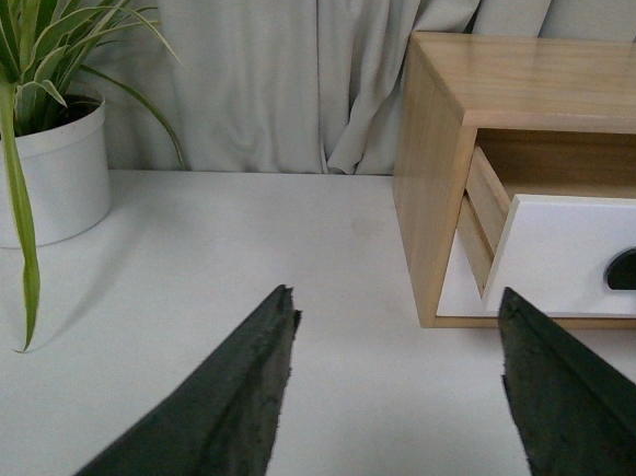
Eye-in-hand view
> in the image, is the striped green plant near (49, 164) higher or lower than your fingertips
Higher
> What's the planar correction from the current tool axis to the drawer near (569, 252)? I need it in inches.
Right: 4.4 inches / down: 2.5 inches
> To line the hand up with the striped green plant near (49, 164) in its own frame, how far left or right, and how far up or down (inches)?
Left: 11.9 inches / down: 3.8 inches
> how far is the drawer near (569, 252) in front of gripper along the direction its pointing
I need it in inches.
About 4.7 inches
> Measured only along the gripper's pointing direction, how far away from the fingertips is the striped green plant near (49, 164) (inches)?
About 12.5 inches
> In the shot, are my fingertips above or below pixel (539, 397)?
Above
